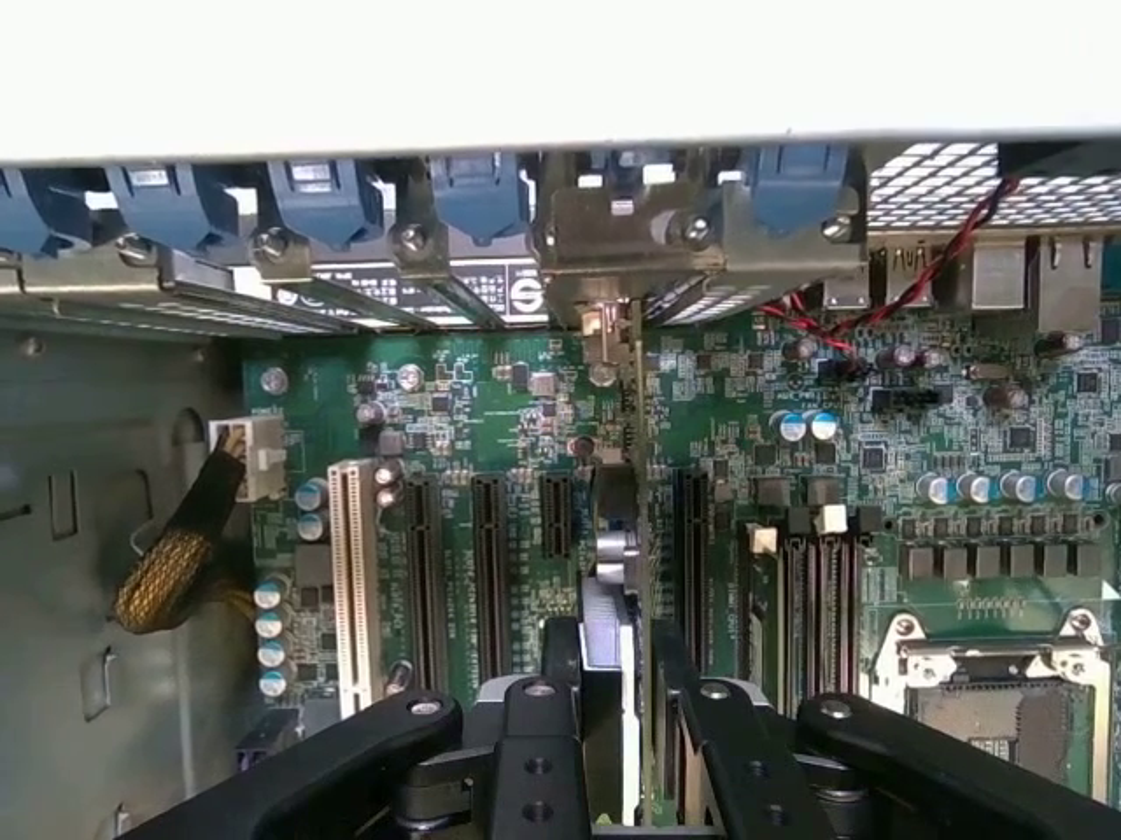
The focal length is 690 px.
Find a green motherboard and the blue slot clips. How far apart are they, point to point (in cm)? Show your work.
Green motherboard: pixel (508, 403), depth ≈ 21.1 cm
Blue slot clips: pixel (472, 184), depth ≈ 8.7 cm
Gap in the image plane ≈ 2.4 cm
Depth gap = 21.1 − 8.7 = 12.4 cm
Straight-line distance = √(gap in the image plane² + depth gap²) = √(2.4² + 12.4²) = 12.6 cm
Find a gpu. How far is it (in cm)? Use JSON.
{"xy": [608, 578], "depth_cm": 14.8}
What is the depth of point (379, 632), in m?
0.213
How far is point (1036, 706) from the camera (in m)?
0.214
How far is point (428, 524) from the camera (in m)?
0.208
